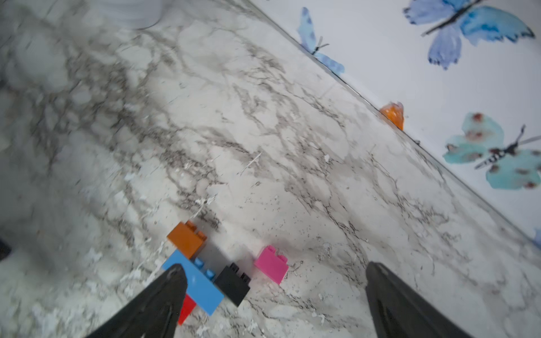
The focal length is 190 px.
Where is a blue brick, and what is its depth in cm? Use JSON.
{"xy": [201, 291], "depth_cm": 17.5}
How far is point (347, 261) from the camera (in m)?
0.24
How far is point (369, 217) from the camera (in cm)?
27.6
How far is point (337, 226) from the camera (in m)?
0.26
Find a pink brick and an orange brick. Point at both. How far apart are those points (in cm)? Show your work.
Pink brick: pixel (271, 263), depth: about 19.8 cm
Orange brick: pixel (188, 240), depth: about 18.9 cm
Gap in the image plane: about 8.7 cm
Depth gap = 19.8 - 18.9 = 0.9 cm
Straight-line distance = sqrt(gap in the image plane^2 + depth gap^2) = sqrt(8.7^2 + 0.9^2) = 8.7 cm
